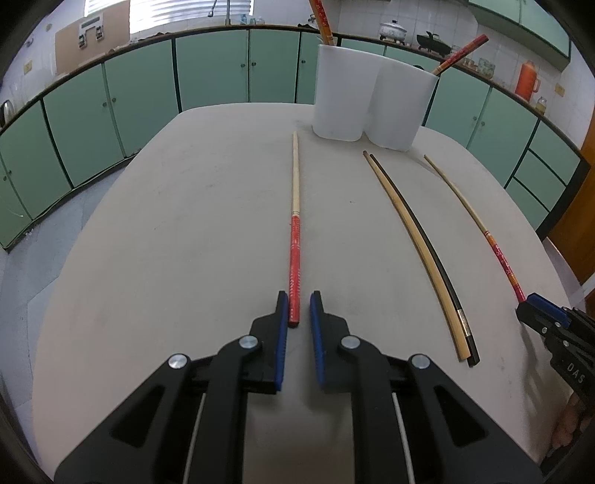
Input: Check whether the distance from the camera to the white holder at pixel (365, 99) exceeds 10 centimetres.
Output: yes
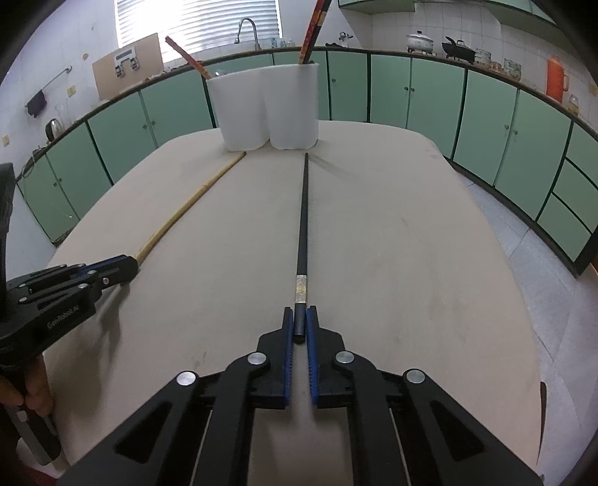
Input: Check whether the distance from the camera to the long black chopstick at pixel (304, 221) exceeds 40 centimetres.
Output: no
